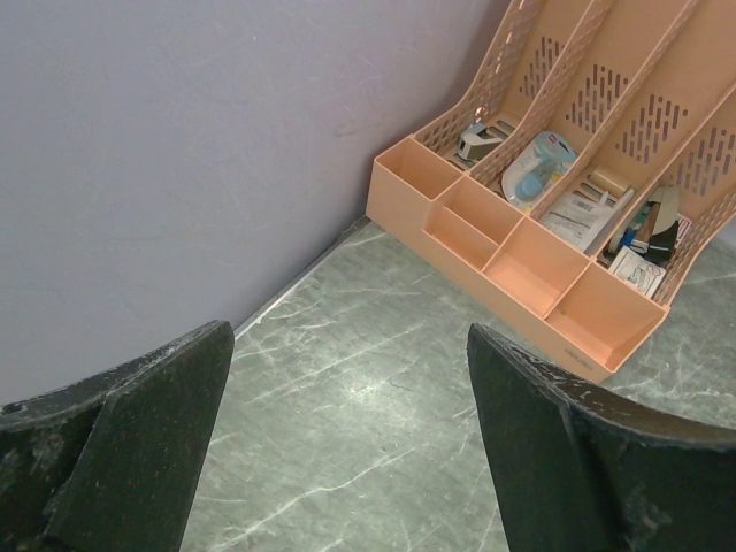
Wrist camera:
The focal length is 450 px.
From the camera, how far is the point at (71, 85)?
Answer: 21.0 cm.
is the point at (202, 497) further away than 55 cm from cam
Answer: Nope.
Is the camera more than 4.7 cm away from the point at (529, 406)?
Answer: Yep.
